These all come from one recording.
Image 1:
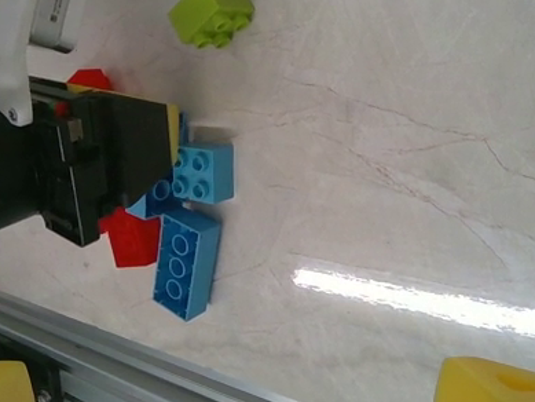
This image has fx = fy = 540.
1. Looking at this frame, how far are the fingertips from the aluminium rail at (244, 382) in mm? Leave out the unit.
275
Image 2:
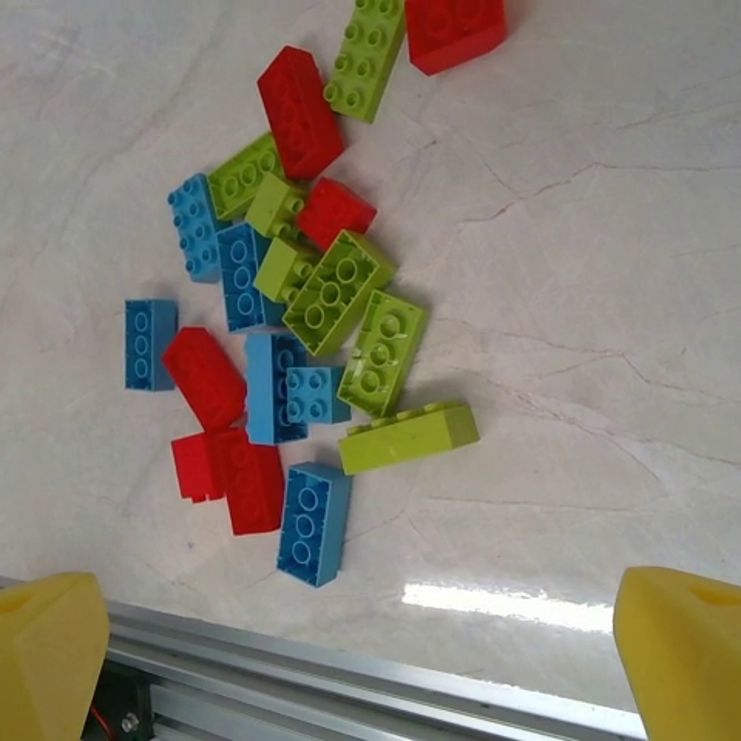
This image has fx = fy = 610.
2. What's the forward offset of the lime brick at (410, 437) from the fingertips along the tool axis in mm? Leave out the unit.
181
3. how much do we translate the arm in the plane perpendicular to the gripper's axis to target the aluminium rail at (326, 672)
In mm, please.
left 16, then down 259
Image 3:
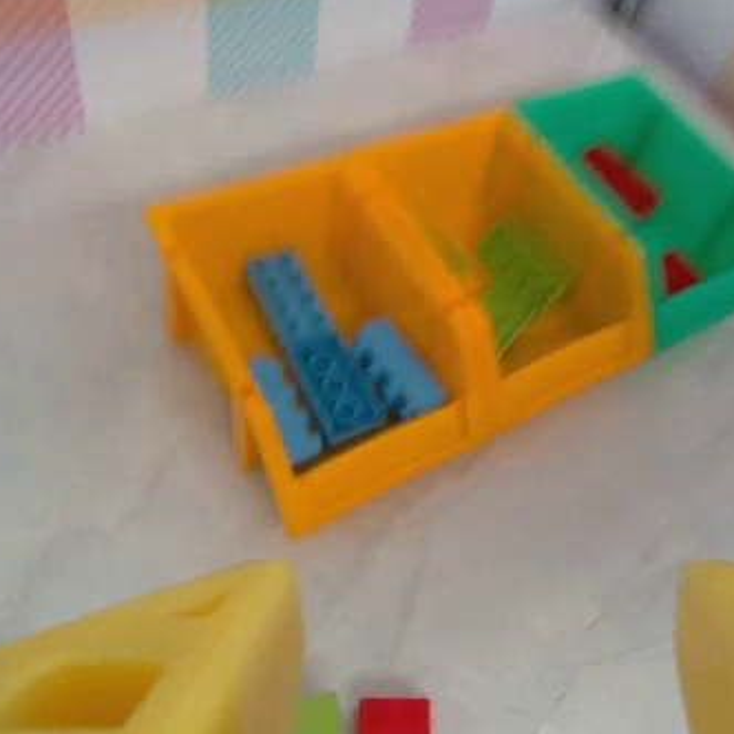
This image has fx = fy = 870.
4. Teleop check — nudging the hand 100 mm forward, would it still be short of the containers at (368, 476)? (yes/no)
yes
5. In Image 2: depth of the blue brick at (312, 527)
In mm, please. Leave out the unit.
340
